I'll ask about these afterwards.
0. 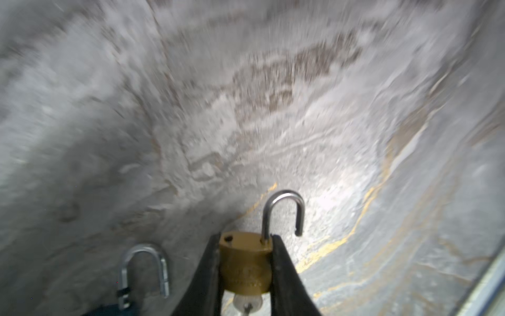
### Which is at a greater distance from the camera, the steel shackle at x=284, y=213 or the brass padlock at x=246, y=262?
the steel shackle

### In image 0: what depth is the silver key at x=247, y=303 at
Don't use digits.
seven centimetres

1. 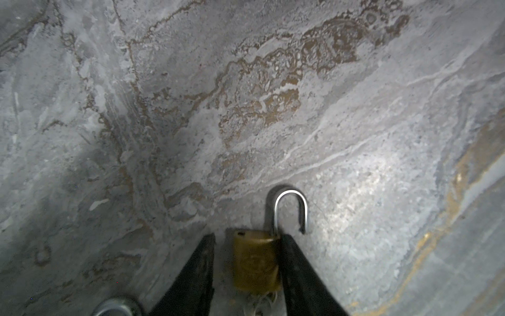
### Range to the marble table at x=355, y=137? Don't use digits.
ten centimetres

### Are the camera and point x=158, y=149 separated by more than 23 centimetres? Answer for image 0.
no

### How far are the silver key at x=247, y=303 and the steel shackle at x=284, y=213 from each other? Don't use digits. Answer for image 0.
seven centimetres

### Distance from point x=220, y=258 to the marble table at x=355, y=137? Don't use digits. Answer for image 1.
ten centimetres

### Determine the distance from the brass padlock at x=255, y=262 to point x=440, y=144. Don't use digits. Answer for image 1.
eleven centimetres

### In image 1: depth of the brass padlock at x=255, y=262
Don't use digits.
nine centimetres

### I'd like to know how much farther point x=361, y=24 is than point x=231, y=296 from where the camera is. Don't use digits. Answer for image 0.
nine centimetres

